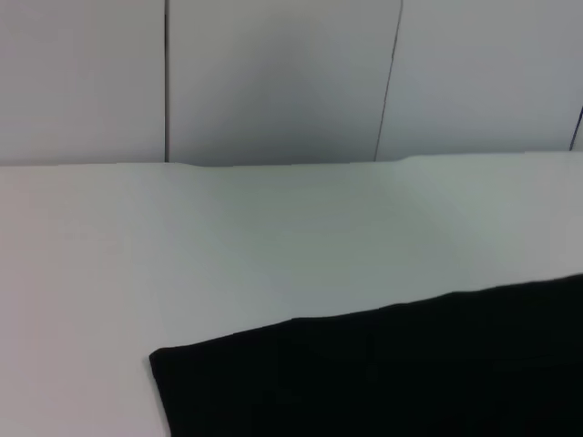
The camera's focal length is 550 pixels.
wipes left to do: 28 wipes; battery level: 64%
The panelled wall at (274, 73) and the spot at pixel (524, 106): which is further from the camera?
the spot at pixel (524, 106)
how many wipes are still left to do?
there are 28 wipes left to do.
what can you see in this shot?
there's a pale panelled wall with thin dark seams, a smooth whitish surface in front of it, and a black shape at the bottom.
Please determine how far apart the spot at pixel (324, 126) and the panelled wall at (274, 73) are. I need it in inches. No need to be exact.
4 inches
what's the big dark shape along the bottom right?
it's a plain black area with a slightly wavy top edge, but i can't tell exactly what it is.
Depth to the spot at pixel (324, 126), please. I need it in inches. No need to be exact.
31 inches
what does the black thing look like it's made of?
it's too dark to say for sure, though it could be cloth or some other matte material.
